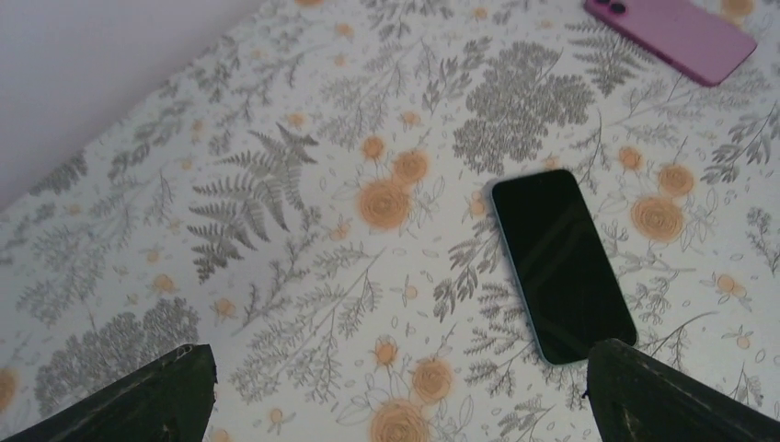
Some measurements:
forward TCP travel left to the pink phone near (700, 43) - 13 in
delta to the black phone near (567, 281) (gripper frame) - 5 in to the right; 4 in down; 7 in forward
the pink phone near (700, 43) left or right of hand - Right
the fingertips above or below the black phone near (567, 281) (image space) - Below
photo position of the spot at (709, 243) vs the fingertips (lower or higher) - Higher
